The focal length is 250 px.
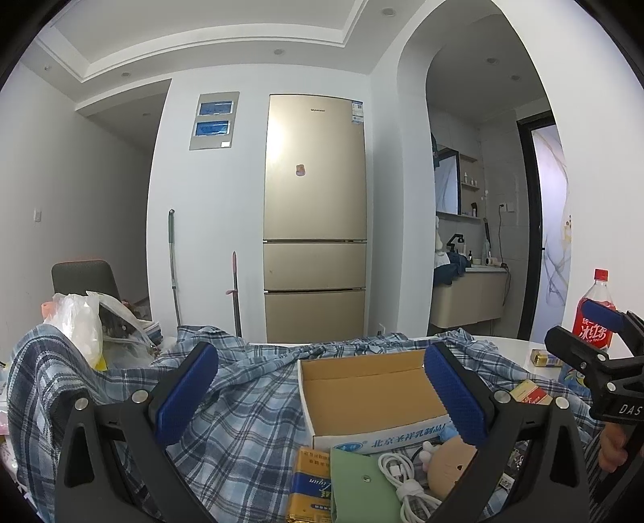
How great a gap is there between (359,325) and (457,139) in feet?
6.376

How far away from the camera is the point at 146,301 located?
3.004 metres

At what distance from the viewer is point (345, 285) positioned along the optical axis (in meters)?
1.269

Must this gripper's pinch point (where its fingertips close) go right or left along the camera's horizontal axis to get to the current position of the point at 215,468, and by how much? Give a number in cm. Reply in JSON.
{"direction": "left", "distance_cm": 10.6}

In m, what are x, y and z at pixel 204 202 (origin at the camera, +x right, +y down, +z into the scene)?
(-0.821, -0.483, 1.539)

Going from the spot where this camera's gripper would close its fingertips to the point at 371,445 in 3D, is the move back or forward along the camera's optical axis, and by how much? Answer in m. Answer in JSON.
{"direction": "forward", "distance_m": 0.080}

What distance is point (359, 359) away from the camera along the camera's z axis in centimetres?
39.5

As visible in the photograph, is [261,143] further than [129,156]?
No

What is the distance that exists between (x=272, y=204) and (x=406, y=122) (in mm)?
1004

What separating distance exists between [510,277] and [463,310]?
0.721 meters

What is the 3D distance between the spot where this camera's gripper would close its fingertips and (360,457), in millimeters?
173

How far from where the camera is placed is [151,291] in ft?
5.004

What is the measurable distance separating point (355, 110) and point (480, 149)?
1.629 m

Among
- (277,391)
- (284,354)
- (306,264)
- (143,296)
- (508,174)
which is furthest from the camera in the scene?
(143,296)

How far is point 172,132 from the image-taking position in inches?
55.44

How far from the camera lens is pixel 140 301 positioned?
2.847 m

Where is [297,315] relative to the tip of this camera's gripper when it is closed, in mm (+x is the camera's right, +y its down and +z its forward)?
(-126, 189, 1106)

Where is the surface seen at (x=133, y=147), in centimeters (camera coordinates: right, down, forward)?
(-265.8, -174.8, 239.1)

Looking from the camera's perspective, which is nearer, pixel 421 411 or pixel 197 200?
pixel 421 411

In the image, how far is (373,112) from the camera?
64.54 inches

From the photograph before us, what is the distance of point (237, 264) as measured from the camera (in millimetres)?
1634

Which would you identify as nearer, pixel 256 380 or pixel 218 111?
pixel 256 380

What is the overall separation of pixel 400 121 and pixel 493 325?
6.313 ft

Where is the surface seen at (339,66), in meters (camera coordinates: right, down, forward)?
(0.148, -1.709, 1.535)

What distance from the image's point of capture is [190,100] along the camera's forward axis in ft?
4.570

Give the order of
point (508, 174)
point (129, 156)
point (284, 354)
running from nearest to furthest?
point (284, 354) < point (508, 174) < point (129, 156)

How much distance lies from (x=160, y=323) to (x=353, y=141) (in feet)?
5.942
